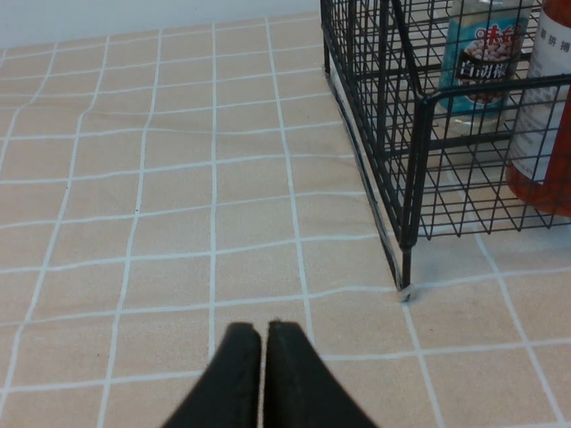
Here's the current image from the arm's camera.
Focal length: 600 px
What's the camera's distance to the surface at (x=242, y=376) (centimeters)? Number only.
9.2
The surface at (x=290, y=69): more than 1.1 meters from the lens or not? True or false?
false
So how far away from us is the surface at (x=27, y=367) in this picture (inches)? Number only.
10.9
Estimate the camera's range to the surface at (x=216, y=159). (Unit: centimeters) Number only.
39.0
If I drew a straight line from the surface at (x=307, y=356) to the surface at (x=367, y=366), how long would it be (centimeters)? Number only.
17.7
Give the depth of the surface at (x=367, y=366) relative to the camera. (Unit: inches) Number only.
10.6
